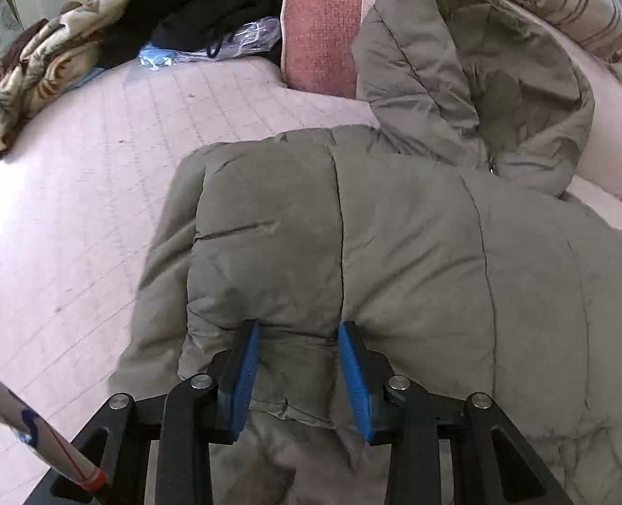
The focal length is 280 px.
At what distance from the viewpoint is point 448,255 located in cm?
11.7

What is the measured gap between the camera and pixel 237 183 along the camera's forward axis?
12.3 centimetres

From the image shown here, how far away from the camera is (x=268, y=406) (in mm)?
104

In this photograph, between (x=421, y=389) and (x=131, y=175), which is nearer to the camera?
(x=421, y=389)

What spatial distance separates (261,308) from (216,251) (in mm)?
31

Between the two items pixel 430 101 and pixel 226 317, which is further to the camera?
pixel 430 101

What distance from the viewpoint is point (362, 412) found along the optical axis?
7.1 centimetres

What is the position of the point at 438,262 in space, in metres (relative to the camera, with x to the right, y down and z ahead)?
(0.057, 0.004, 0.116)

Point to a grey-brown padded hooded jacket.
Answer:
(416, 225)

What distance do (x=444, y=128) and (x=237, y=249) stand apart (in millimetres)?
189

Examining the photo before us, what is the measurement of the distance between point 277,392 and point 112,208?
21.1 cm

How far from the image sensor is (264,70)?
12.93 inches

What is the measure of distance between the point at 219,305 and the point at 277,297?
0.02m

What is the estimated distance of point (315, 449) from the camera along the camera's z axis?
0.10 meters

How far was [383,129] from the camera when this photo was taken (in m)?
0.22

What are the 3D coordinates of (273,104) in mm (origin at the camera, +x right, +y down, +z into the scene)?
(-42, -172, 291)

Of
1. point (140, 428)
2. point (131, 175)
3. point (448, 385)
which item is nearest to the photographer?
point (140, 428)

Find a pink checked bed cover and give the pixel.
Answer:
(74, 196)

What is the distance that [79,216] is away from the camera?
0.19 m
